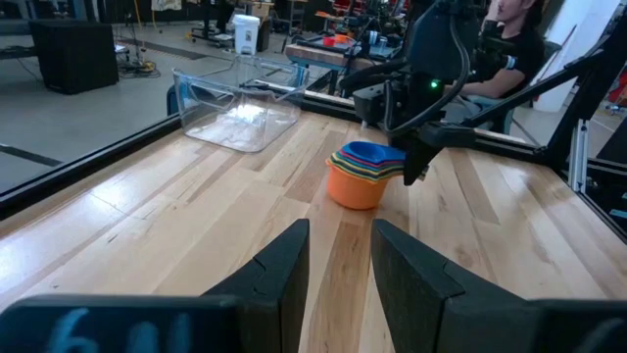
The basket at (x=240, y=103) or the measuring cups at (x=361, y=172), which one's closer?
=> Going with the measuring cups.
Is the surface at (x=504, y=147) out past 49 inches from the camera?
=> no
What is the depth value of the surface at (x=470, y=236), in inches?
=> 16.4 inches from the camera.
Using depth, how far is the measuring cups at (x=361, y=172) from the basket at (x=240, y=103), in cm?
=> I get 22.9 centimeters.
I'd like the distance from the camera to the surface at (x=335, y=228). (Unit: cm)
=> Its depth is about 38.6 centimeters.
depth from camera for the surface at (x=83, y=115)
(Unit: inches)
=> 97.6 inches from the camera.
